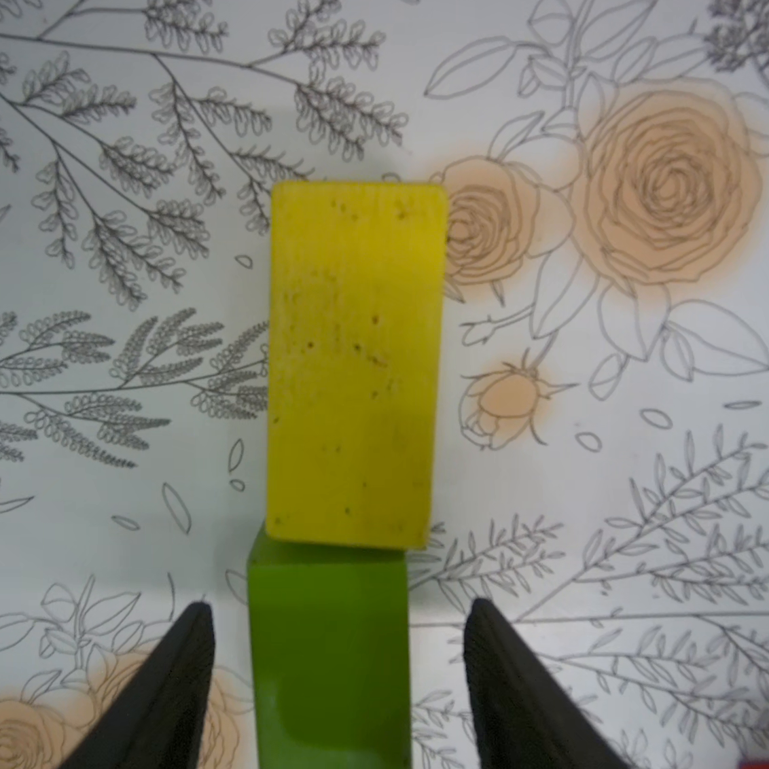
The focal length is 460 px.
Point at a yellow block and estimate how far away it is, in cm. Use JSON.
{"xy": [359, 239], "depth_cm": 7.6}
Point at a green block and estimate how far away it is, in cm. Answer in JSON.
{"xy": [327, 596], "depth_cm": 8.3}
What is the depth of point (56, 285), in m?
0.110
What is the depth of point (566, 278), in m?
0.103
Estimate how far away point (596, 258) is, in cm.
10.2
